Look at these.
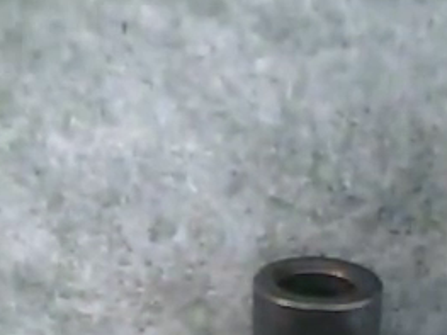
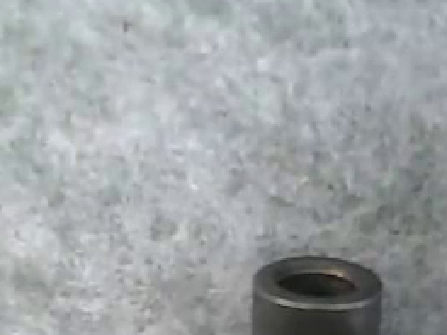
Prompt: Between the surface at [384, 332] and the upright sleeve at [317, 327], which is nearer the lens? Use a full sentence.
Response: Comparing the upright sleeve at [317, 327] with the surface at [384, 332], the nearer to the camera is the upright sleeve at [317, 327].

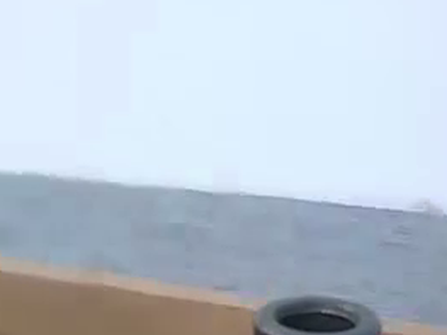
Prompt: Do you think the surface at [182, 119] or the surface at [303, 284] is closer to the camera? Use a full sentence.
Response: Weighing the surface at [182, 119] against the surface at [303, 284] for camera distance, the nearer is the surface at [303, 284].

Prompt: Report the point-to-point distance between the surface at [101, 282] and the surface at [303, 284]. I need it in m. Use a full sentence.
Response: A straight line from the surface at [101, 282] to the surface at [303, 284] would be 0.095 m long.

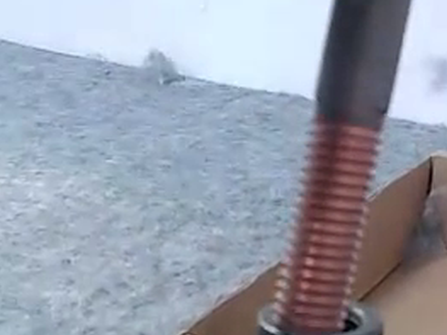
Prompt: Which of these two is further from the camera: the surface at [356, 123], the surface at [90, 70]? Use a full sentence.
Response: Of the surface at [356, 123] and the surface at [90, 70], the one sitting further away is the surface at [90, 70].

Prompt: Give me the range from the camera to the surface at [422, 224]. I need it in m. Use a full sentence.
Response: The picture puts the surface at [422, 224] at a depth of 0.291 m.

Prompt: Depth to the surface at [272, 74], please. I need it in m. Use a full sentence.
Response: The camera is separated from the surface at [272, 74] by 0.491 m.

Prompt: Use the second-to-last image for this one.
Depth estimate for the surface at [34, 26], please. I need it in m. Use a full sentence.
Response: The surface at [34, 26] appears at a camera distance of 0.353 m.

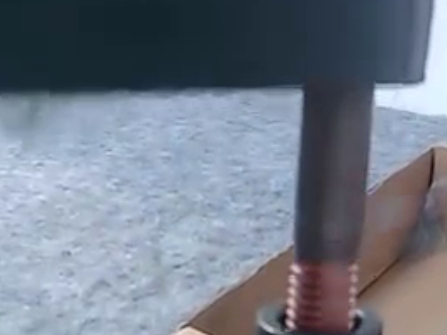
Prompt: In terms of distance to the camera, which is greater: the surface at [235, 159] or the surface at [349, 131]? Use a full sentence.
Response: As for the surface at [235, 159] and the surface at [349, 131], the farther away is the surface at [235, 159].

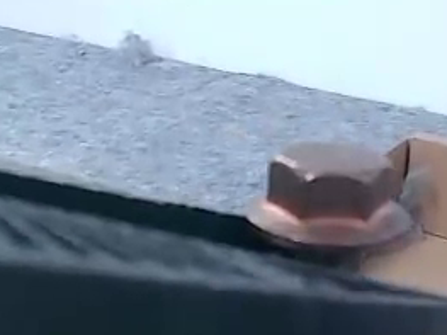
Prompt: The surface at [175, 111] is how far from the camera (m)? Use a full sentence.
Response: The camera's distance to the surface at [175, 111] comes out to 0.440 m.

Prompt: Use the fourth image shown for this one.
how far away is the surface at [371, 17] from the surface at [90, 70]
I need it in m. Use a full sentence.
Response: The Euclidean distance from the surface at [90, 70] to the surface at [371, 17] measures 0.476 m.

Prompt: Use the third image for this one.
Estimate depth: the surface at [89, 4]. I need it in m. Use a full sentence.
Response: The picture puts the surface at [89, 4] at a depth of 0.342 m.

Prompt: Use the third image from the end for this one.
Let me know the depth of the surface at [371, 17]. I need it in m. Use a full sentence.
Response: By my estimate, the surface at [371, 17] is 0.089 m from the camera.

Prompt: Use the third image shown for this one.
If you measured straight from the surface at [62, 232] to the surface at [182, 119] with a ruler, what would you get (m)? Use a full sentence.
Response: The distance separating the surface at [62, 232] and the surface at [182, 119] is roughly 0.071 m.

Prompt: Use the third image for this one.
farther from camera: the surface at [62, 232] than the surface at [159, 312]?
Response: Yes.

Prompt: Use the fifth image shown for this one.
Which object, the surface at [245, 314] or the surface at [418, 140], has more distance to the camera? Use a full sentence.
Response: Comparing the surface at [418, 140] and the surface at [245, 314], the more distant object is the surface at [418, 140].

